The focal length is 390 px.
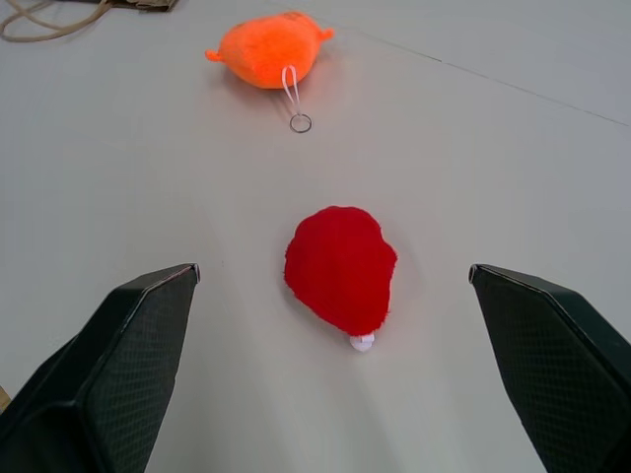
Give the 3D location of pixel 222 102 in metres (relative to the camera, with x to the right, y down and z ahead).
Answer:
(-0.071, -0.109, 0.321)

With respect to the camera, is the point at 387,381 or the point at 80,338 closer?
the point at 80,338

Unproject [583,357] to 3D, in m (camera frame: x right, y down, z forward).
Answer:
(0.044, 0.020, 0.062)

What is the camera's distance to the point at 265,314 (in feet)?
0.717

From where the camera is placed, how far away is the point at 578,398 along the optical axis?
0.063 meters

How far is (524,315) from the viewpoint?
0.078 meters

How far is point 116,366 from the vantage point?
6.2 centimetres

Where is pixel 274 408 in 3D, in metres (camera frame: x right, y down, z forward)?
(-0.017, 0.085, 0.190)

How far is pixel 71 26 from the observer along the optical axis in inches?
16.64

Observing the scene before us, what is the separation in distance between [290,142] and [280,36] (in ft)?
0.274

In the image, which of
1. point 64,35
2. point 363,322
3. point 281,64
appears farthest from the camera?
point 64,35

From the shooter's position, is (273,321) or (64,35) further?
(64,35)

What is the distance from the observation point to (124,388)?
0.208 feet

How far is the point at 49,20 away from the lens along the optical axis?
16.99 inches

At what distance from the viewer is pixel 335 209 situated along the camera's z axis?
0.708 ft

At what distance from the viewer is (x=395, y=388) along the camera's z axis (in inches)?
7.57

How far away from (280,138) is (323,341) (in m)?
0.158

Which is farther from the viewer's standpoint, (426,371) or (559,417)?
(426,371)

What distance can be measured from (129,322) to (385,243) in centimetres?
15.3

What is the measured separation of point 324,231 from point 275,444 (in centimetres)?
10.6

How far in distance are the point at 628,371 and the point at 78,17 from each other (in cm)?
55.0

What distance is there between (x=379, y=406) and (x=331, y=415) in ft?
0.077

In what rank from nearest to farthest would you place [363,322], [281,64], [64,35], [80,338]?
[80,338] → [363,322] → [281,64] → [64,35]
